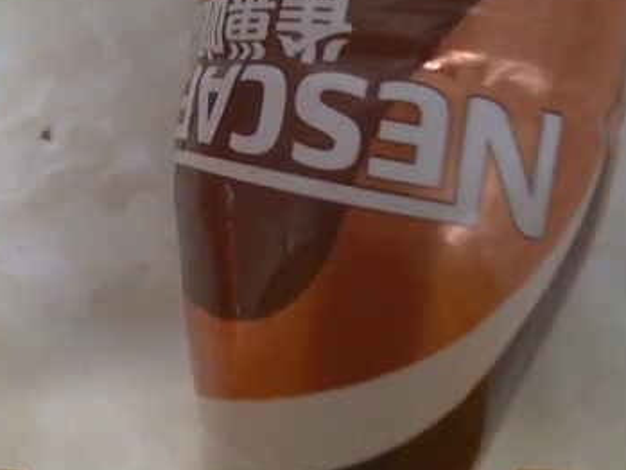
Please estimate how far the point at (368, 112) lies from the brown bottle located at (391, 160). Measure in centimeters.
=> 0.5
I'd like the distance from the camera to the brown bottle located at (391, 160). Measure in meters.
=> 0.070
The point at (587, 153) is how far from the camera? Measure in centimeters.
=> 7.3
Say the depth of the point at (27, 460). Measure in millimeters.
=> 127
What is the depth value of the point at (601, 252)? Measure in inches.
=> 4.9
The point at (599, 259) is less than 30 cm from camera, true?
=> Yes
